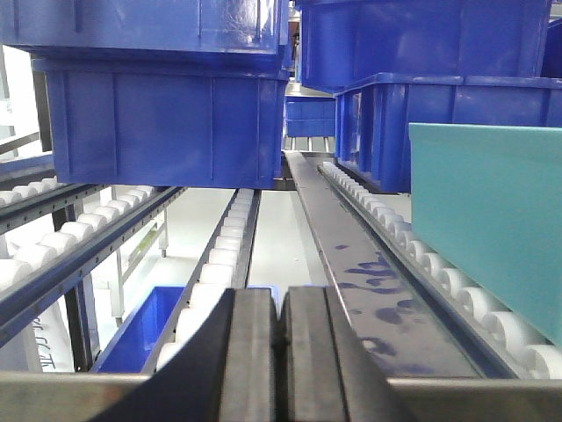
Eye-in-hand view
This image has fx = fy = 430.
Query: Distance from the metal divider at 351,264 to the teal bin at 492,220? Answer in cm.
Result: 9.1 centimeters
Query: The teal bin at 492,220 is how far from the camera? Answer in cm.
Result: 26.1 centimeters
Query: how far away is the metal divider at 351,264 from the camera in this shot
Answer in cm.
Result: 29.7 centimeters
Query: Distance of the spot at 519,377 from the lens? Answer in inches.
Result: 8.4 inches
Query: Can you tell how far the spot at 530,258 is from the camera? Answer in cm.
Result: 22.5 centimeters
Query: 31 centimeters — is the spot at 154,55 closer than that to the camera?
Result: no
